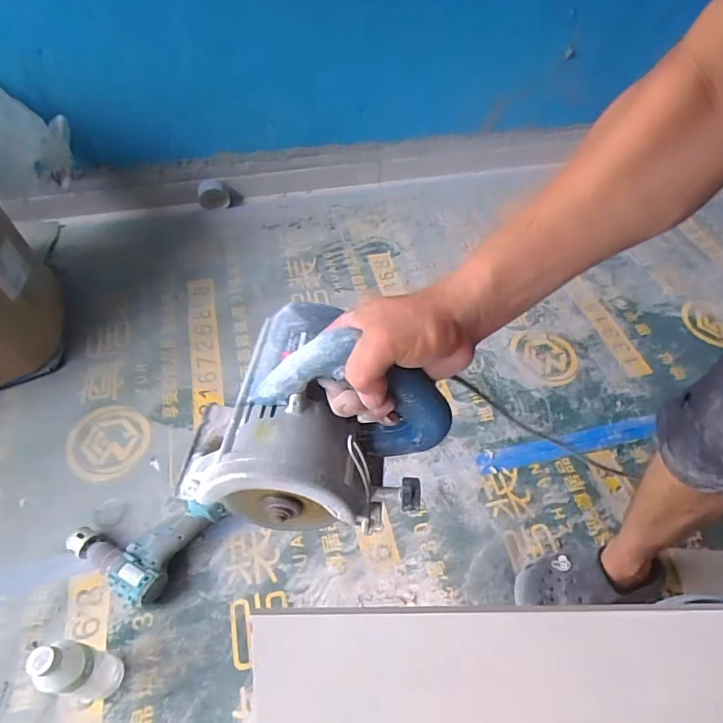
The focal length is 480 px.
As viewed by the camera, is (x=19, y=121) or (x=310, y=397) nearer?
(x=310, y=397)

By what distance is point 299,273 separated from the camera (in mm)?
1284

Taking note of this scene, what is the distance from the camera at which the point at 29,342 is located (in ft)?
3.29

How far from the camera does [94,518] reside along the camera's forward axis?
885mm

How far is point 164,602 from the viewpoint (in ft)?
2.63

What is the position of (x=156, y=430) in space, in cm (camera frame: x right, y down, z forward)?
(-42.0, 14.1, 99.3)

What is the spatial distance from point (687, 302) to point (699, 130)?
1192mm

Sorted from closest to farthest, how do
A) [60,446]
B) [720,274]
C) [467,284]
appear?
[467,284] → [60,446] → [720,274]

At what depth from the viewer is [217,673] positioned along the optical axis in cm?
75.1

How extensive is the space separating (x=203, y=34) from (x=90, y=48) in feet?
1.01

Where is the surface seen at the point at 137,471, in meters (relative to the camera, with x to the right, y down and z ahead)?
(-0.436, 0.214, 0.943)

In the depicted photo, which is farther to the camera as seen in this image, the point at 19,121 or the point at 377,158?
the point at 377,158

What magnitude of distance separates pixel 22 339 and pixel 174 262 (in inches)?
15.62

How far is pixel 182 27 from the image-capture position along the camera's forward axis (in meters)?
1.27

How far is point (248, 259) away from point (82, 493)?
68.6 centimetres

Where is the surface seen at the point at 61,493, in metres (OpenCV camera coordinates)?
(-0.563, 0.247, 0.908)

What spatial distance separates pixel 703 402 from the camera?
0.56 m

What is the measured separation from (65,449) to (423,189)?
4.246 ft

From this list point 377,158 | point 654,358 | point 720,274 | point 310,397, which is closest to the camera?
point 310,397

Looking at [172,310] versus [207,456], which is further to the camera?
[172,310]

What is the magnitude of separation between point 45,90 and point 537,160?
1.46m

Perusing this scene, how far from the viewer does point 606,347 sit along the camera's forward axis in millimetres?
1190

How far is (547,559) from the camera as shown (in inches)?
33.20
